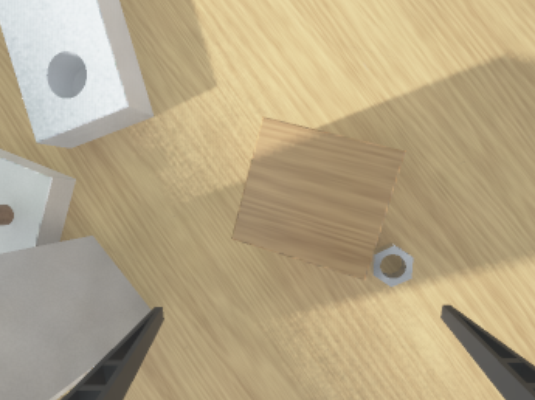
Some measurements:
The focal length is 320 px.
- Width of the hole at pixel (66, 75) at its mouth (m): 0.02
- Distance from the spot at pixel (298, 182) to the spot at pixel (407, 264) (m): 0.07
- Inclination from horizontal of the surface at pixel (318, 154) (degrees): 0
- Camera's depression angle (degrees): 78
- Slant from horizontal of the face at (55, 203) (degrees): 89
